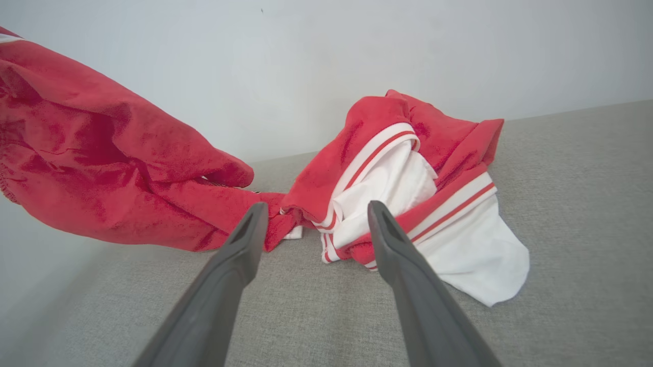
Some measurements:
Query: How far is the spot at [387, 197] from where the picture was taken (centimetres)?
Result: The spot at [387, 197] sits about 18.5 cm away.
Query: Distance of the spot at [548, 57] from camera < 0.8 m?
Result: Yes
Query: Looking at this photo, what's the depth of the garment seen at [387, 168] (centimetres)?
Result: 20.5 cm, roughly.
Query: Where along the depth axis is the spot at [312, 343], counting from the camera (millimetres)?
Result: Roughly 179 mm from the viewpoint.
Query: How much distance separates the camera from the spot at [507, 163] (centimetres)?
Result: About 26.0 cm.
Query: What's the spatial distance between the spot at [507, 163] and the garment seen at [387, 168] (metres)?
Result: Roughly 0.151 m.
